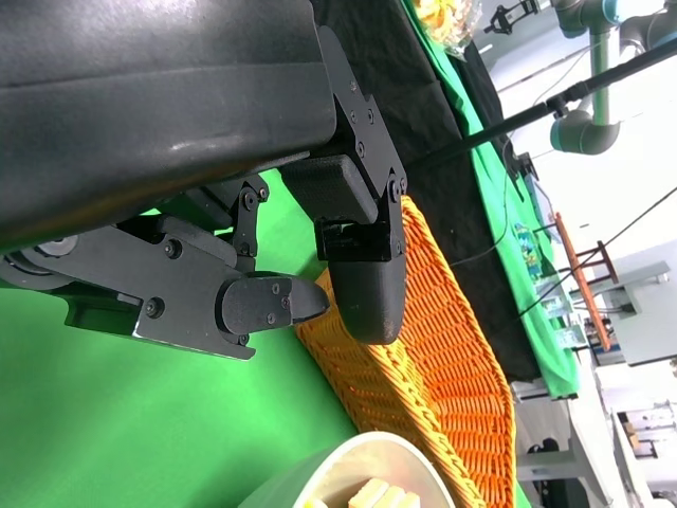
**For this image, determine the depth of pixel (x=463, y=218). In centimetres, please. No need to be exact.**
83 centimetres

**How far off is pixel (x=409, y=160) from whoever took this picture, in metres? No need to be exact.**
0.81 metres

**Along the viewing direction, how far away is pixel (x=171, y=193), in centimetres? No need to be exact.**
6 centimetres

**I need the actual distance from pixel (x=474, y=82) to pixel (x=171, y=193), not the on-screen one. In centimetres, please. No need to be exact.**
105 centimetres

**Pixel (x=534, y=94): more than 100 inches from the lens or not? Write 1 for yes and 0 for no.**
0

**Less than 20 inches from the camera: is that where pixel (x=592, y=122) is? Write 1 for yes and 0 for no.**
0

